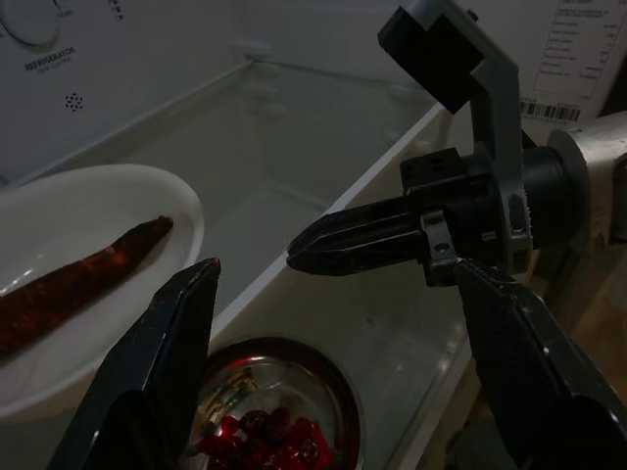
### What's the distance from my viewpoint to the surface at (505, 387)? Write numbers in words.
three inches

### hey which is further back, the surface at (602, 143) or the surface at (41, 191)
the surface at (41, 191)

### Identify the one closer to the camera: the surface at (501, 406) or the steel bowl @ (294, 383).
the surface at (501, 406)

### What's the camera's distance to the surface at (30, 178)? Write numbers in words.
twelve inches

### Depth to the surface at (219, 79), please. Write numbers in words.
seventeen inches

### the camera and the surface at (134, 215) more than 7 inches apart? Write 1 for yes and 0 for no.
1

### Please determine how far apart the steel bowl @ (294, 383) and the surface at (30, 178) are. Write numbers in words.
eleven inches

